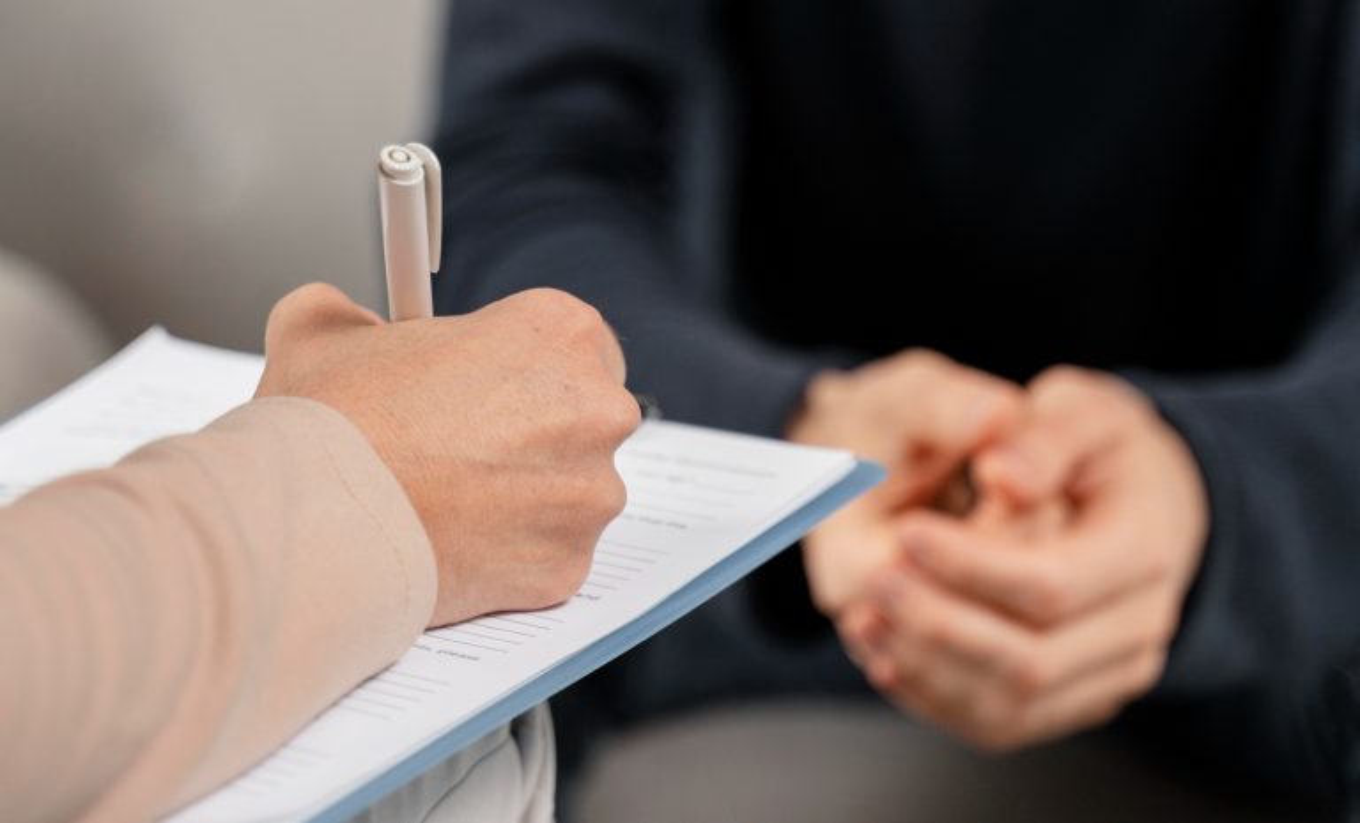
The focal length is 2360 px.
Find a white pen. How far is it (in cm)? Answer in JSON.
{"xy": [409, 227], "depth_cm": 65.2}
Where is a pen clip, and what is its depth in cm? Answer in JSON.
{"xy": [432, 199], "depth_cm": 65.8}
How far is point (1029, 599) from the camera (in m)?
0.937
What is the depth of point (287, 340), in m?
0.683
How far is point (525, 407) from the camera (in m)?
0.648
